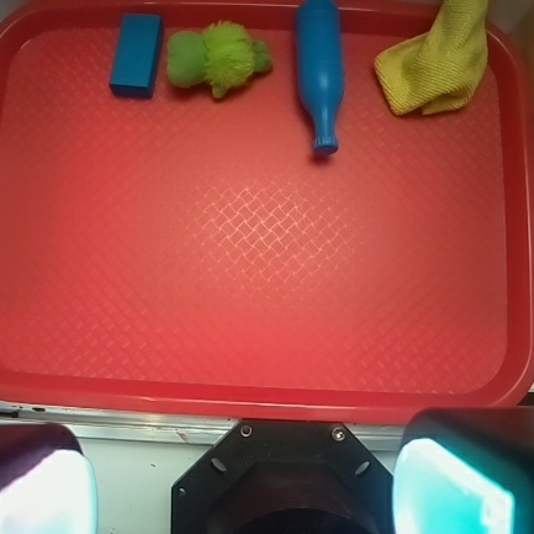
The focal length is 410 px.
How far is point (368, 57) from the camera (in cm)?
28.9
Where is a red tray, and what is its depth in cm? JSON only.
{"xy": [226, 397], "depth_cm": 26.3}
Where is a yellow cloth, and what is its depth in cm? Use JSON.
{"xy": [437, 67], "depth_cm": 25.5}
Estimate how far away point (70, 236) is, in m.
0.283
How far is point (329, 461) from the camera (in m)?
0.247
